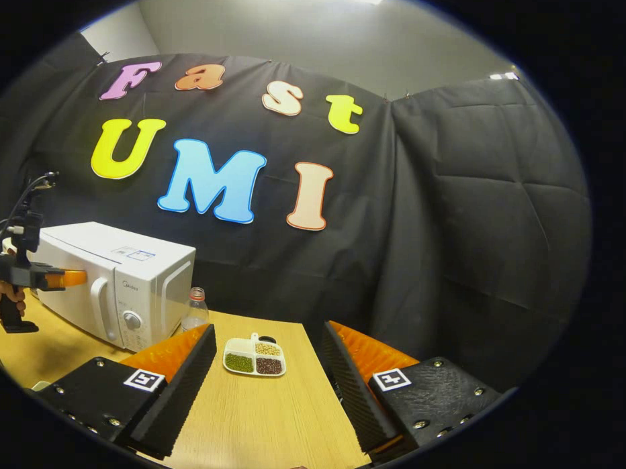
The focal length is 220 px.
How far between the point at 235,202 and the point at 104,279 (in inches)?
23.11

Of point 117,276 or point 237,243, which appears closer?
point 117,276

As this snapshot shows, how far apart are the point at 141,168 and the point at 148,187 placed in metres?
0.104

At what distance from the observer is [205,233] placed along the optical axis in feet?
2.469

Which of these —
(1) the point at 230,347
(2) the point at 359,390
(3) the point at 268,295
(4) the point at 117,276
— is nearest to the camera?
(2) the point at 359,390

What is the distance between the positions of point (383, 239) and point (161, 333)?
81.9cm

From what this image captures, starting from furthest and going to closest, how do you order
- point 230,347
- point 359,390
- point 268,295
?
point 268,295
point 230,347
point 359,390

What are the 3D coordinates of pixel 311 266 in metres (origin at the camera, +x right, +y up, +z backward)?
(-0.005, -0.144, -0.867)

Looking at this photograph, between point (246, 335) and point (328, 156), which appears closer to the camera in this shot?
point (246, 335)

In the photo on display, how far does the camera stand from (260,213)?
0.812 m

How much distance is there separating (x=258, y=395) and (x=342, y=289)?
61.1 cm

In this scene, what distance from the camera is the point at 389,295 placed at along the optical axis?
2.402 feet

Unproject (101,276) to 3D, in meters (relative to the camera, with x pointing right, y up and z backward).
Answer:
(-0.379, -0.090, -0.248)

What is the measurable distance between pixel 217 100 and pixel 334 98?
1.814 feet

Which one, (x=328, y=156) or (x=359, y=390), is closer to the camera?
(x=359, y=390)

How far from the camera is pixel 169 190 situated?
68.7 centimetres

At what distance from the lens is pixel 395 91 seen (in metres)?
0.935

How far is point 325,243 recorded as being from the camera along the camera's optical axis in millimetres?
878

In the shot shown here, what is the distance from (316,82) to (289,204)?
0.765 m

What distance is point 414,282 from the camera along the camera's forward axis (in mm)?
680

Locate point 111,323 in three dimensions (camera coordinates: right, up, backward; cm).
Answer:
(-39.7, -21.4, -26.1)

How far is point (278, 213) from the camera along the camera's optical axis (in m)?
0.830

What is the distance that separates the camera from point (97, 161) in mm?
527
